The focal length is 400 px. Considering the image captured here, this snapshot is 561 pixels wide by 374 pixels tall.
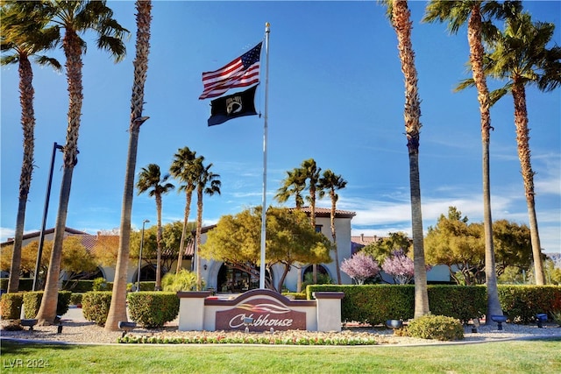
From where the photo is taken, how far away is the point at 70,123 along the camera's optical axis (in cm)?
1681

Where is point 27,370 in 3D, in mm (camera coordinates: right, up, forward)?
(-5160, -3738, 8070)

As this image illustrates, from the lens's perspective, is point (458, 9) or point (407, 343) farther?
point (458, 9)

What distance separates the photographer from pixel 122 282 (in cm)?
1402

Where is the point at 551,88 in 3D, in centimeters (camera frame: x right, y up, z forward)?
(1416, 517, 2064)

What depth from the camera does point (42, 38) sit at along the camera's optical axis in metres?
16.9

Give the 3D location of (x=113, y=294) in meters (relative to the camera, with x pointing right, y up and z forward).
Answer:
(-5.84, -3.77, 13.82)

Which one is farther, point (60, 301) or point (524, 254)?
point (524, 254)

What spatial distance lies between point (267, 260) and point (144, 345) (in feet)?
43.3

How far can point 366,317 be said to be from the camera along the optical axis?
1538 cm

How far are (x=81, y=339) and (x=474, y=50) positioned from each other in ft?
64.3

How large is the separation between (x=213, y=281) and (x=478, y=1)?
3036cm

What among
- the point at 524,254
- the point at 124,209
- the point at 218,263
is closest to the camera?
the point at 124,209

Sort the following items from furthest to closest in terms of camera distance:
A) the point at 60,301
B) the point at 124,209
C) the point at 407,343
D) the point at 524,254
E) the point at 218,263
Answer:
the point at 218,263
the point at 524,254
the point at 60,301
the point at 124,209
the point at 407,343

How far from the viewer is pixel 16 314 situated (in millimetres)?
16875

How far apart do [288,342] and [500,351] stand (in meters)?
5.56

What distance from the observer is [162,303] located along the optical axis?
573 inches

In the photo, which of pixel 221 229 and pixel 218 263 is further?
pixel 218 263

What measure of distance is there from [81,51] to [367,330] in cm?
1659

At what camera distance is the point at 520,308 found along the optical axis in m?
16.9

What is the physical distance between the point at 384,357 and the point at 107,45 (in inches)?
673

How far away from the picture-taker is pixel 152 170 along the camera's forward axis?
119 ft

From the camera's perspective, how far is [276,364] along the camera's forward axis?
8461 mm
